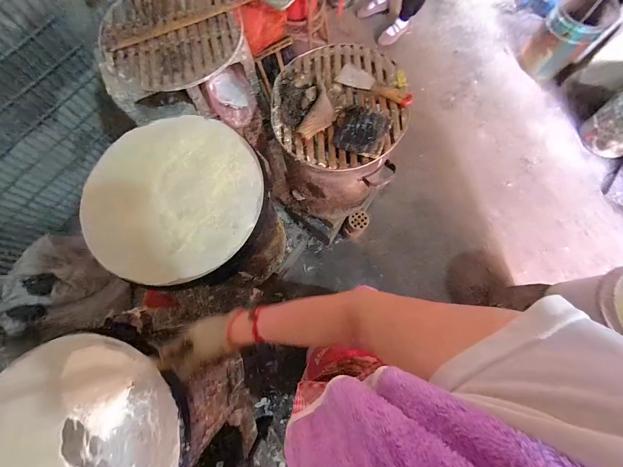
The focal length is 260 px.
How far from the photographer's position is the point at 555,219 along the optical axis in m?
1.358

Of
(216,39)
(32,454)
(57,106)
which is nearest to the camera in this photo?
(32,454)

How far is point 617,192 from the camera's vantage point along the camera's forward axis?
135.4 cm

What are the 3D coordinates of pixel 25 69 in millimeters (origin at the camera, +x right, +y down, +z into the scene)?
(-1009, -578, 932)

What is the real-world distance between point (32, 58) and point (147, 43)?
0.592 metres

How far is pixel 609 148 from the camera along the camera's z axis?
142.0cm

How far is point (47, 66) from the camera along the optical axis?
3.164ft

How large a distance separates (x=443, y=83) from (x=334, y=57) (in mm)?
1212

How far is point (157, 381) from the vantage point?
470 mm

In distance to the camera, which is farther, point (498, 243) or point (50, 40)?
point (498, 243)

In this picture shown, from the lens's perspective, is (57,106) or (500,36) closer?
(57,106)

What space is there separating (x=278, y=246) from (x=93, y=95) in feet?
3.496

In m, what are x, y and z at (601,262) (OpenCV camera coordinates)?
(1.390, 0.141, 1.266)

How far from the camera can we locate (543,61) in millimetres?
1442

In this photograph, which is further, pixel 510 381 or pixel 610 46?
pixel 610 46

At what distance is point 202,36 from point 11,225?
1.216 metres

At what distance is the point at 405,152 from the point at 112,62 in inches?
64.84

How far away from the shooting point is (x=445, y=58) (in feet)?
5.156

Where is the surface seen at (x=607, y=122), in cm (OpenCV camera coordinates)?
(147.0, -55.3, 131.4)

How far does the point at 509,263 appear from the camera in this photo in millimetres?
1457

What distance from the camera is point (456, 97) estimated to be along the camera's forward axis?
1.606 metres

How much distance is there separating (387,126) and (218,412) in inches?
33.28

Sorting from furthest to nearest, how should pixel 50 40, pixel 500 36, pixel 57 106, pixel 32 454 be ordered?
pixel 500 36, pixel 57 106, pixel 50 40, pixel 32 454
